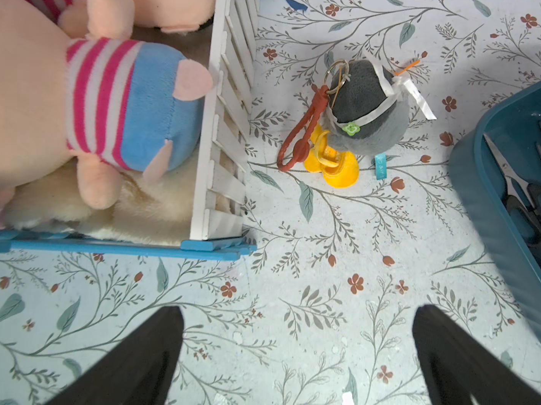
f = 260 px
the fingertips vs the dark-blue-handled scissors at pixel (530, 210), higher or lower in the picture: Lower
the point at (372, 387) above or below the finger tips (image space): Below
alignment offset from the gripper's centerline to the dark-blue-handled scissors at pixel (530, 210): Right 22.4 centimetres, then down 5.7 centimetres
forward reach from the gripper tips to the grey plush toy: 14.6 centimetres
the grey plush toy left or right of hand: Right
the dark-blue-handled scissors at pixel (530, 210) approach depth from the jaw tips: 14.9 centimetres
